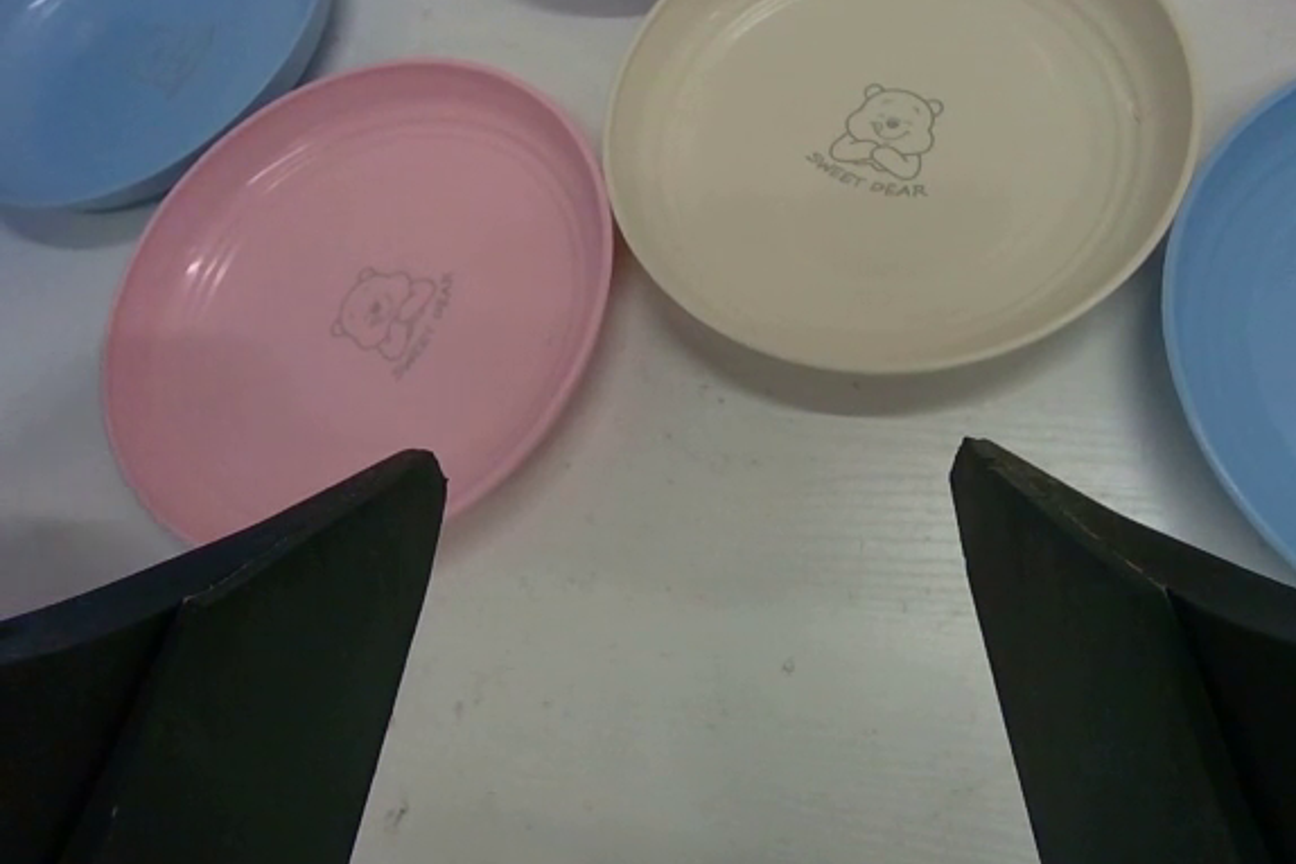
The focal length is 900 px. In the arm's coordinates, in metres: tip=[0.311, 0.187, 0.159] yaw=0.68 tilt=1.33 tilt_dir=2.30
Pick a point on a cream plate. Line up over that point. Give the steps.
Cream plate: pixel (904, 118)
Spot straight below the gripper: (806, 606)
Offset right in the image ≈ 0.047 m
Offset up in the image ≈ 0.171 m
Image right, in the arm's axes = (cos(yaw), sin(yaw)) = (cos(0.68), sin(0.68)) = (0.778, 0.629)
Image up, in the arm's axes = (-sin(yaw), cos(yaw)) = (-0.629, 0.778)
Move = offset right × image right + offset up × image up = 0.047 × (0.778, 0.629) + 0.171 × (-0.629, 0.778) = (-0.071, 0.163) m
New position = tip + move = (0.311, 0.187) + (-0.071, 0.163) = (0.240, 0.350) m
Length of the move = √((-0.071)² + 0.163²) = 0.178 m
Lined up to begin with (within 0.02 m)? 0.178 ≥ 0.02, so no
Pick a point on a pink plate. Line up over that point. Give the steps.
Pink plate: pixel (362, 310)
Spot straight below the gripper: (806, 606)
Offset right in the image ≈ -0.165 m
Offset up in the image ≈ 0.118 m
Image right, in the arm's axes = (cos(yaw), sin(yaw)) = (cos(0.68), sin(0.68)) = (0.778, 0.629)
Image up, in the arm's axes = (-sin(yaw), cos(yaw)) = (-0.629, 0.778)
Move = offset right × image right + offset up × image up = -0.165 × (0.778, 0.629) + 0.118 × (-0.629, 0.778) = (-0.203, -0.012) m
New position = tip + move = (0.311, 0.187) + (-0.203, -0.012) = (0.108, 0.175) m
Length of the move = √((-0.203)² + (-0.012)²) = 0.203 m
Lined up to begin with (within 0.02 m)? 0.203 ≥ 0.02, so no
